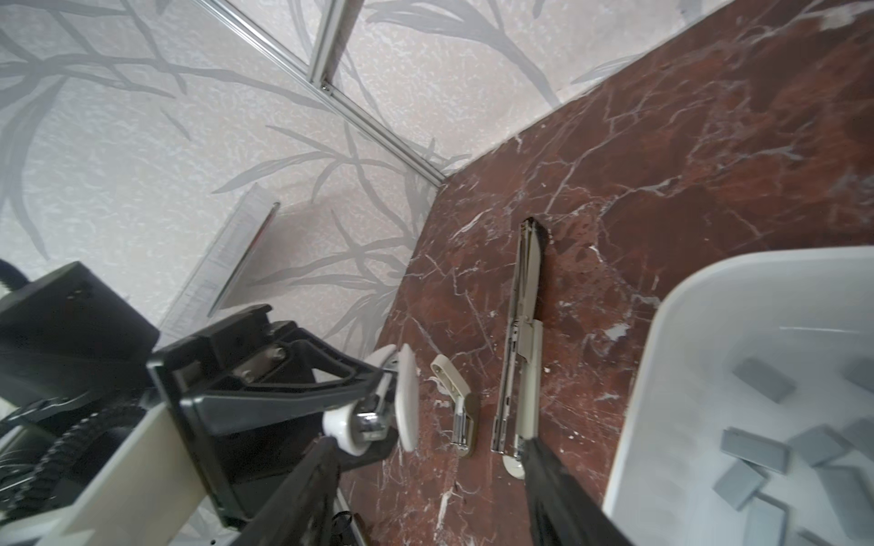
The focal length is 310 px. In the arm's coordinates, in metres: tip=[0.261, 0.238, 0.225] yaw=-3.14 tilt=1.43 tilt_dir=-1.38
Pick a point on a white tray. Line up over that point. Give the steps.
White tray: pixel (784, 308)
Going straight down, the gripper lands: below the picture
Gap right in the picture ~ 0.105 m
Gap up in the picture ~ 0.088 m
Picture right, in the arm's axes = (cos(yaw), sin(yaw)) = (cos(-3.14), sin(-3.14)) = (-1.000, -0.002)
Picture up, in the arm's axes = (-sin(yaw), cos(yaw)) = (0.002, -1.000)
Move = gap right * picture right + gap up * picture up = 0.105 * (-1.000, -0.002) + 0.088 * (0.002, -1.000) = (-0.105, -0.088) m
Goal = tip + move = (0.261, 0.238) + (-0.105, -0.088) = (0.156, 0.150) m
Length of the move = sqrt((-0.105)**2 + (-0.088)**2) = 0.137 m
Lined up to begin with (within 0.02 m)? 0.137 >= 0.02, so no
